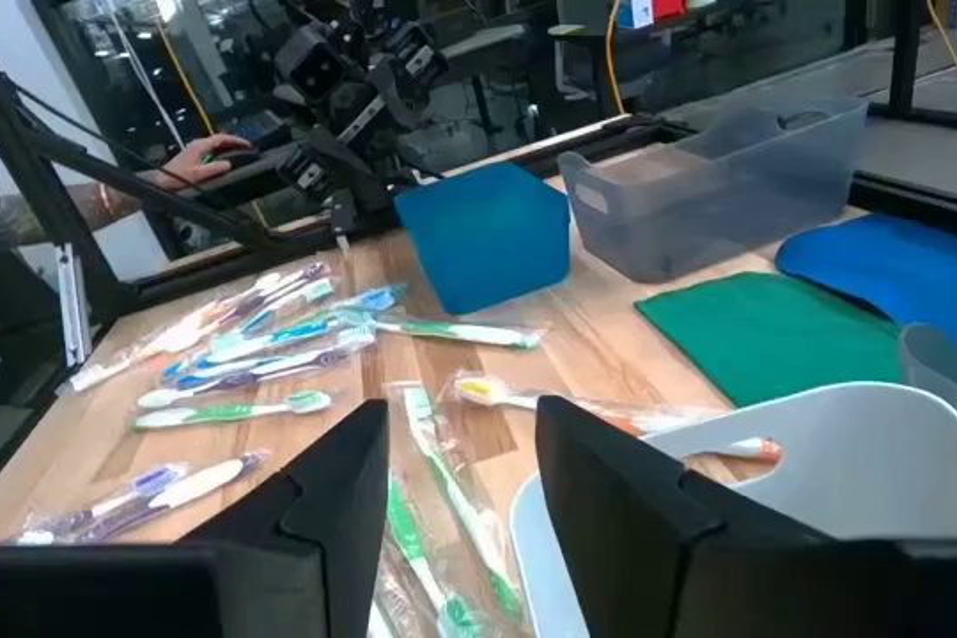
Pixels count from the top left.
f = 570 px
Lining my fingers up with the teal bin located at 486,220 takes a sideways move of 43mm to the right.
Measured along the approach axis, the fingertips are short of the teal bin by 352mm.
The separation between the fingertips and the green-bristled toothbrush located at 451,614 measures 171mm.
